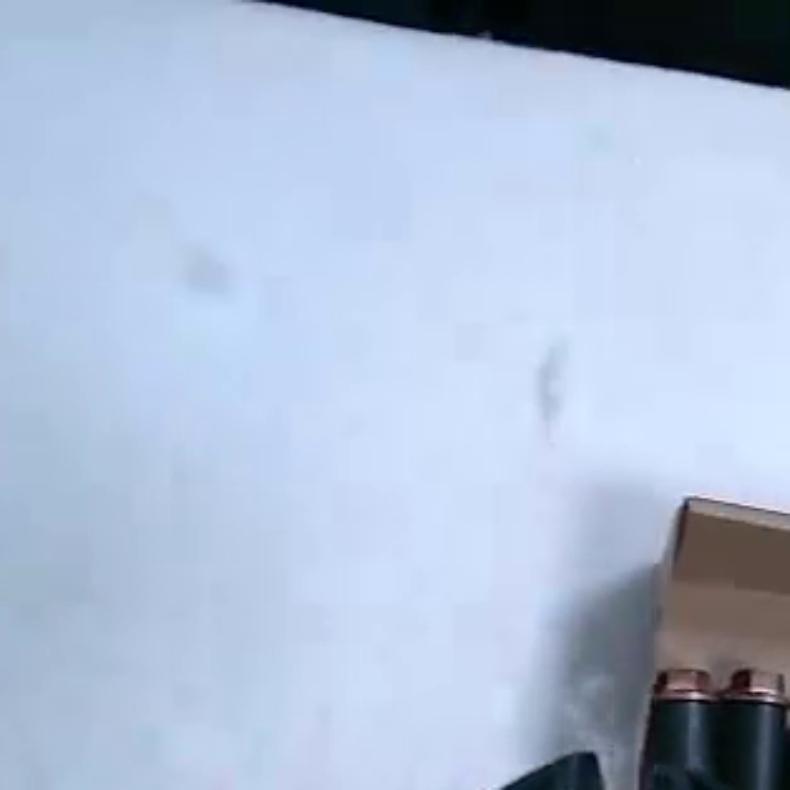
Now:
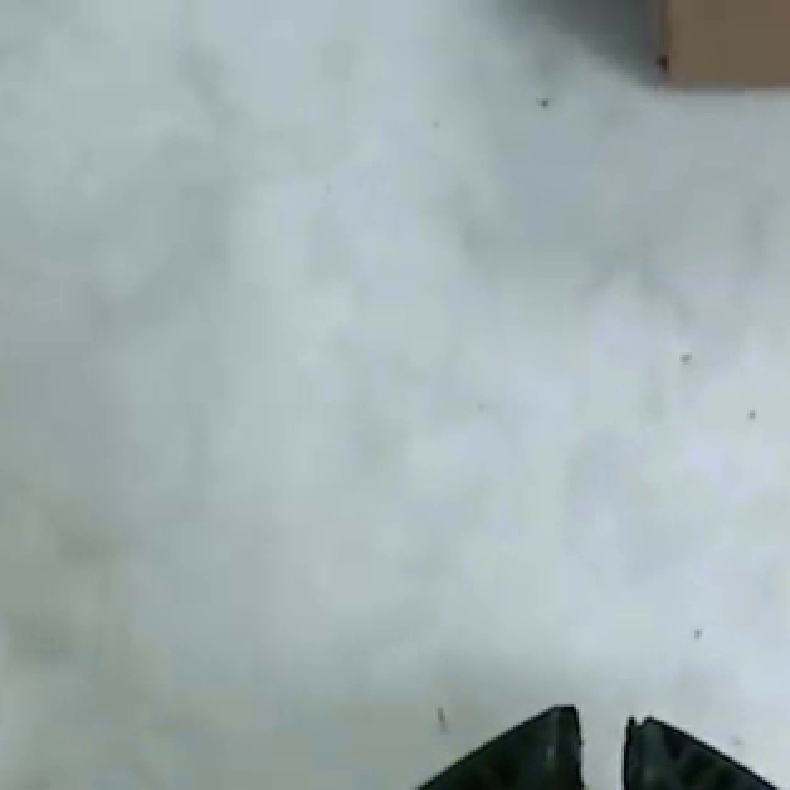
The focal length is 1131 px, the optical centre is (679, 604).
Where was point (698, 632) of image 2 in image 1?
out of view
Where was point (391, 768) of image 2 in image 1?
out of view
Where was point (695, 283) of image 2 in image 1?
out of view
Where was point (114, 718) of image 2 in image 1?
out of view
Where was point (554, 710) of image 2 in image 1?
on the gripper
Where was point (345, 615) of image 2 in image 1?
out of view
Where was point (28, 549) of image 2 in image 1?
out of view
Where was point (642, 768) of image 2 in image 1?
on the gripper
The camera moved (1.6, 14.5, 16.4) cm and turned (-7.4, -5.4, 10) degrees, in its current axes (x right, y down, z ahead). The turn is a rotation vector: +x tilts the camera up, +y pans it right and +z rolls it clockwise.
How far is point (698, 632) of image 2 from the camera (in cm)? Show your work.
Match in image 1: out of view, so can't triangulate
Depth by eye ~ 13.9 cm
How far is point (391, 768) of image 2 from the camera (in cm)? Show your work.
Match in image 1: out of view, so can't triangulate
Depth by eye ~ 13.8 cm
